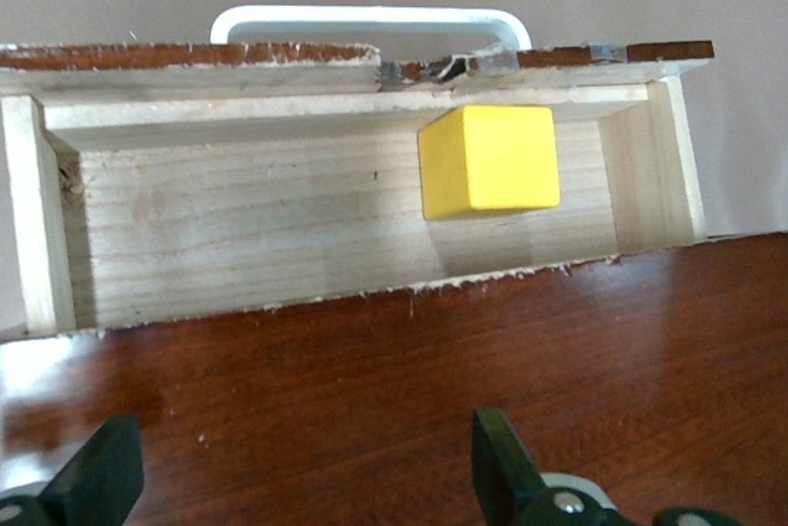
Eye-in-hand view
(1) Determine whether the block @ x=487, y=154 is narrower than 3 centimetres. Reply YES or NO.
Solution: NO
(2) Work out how far the block @ x=487, y=154 is from the camera's viewpoint. Use centimetres.
Solution: 26.2 centimetres
